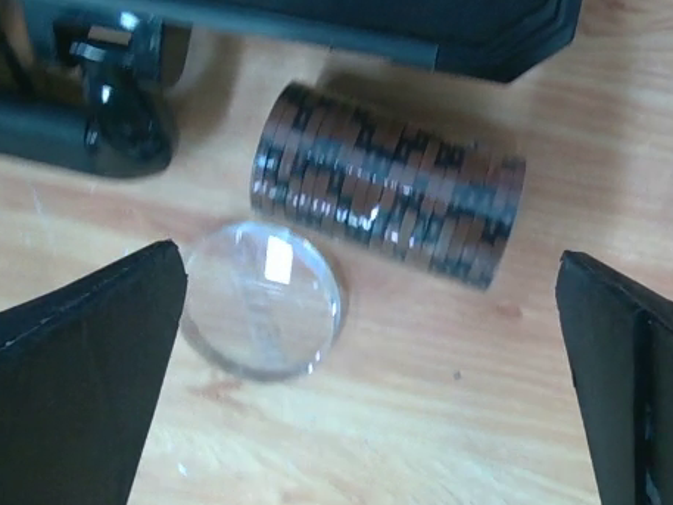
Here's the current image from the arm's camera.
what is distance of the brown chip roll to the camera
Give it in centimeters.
About 16.9 cm.

